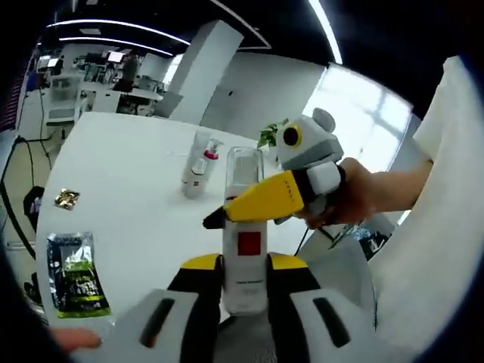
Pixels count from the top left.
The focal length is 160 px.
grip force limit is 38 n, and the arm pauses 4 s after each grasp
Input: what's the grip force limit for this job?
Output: 38 n
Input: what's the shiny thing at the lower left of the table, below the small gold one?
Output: a black and green packet
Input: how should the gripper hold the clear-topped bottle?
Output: gently, keeping it upright
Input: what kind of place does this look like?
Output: an office
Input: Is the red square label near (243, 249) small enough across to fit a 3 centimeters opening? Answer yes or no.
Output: yes
